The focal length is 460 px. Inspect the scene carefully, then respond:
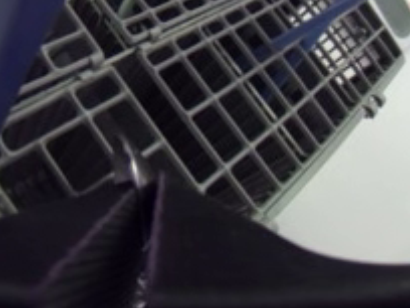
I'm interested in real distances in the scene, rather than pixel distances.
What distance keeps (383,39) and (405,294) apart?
0.23 m

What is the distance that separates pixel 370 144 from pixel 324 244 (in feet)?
0.38

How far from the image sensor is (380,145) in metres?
0.39

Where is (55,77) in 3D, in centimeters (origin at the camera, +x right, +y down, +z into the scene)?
(-4.5, -2.2, 13.1)

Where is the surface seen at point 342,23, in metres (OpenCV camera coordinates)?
(0.071, -0.064, 0.218)

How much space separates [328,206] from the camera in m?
0.34

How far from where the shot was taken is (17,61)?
0.248 feet

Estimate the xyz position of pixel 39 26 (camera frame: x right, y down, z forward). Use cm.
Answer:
(-2.7, -2.0, 6.9)

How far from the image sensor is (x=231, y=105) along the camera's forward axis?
0.17 metres

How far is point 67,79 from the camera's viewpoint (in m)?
0.13

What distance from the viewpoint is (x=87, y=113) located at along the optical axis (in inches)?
5.17

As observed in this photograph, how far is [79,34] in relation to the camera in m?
0.14

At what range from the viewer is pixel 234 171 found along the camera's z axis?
0.519 feet

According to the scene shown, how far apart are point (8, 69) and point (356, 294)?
0.222ft

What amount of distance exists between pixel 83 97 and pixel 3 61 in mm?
65

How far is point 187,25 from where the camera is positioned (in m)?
0.17

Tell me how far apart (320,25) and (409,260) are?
272mm
